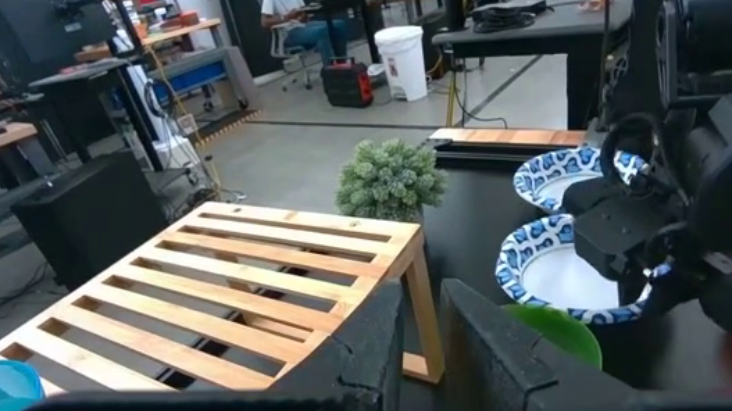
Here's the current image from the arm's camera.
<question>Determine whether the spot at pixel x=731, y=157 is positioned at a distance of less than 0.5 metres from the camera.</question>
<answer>yes</answer>
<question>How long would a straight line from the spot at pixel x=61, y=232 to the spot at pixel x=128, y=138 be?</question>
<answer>about 1.53 metres</answer>
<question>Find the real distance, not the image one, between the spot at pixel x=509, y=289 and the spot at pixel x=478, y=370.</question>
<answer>about 0.42 metres</answer>
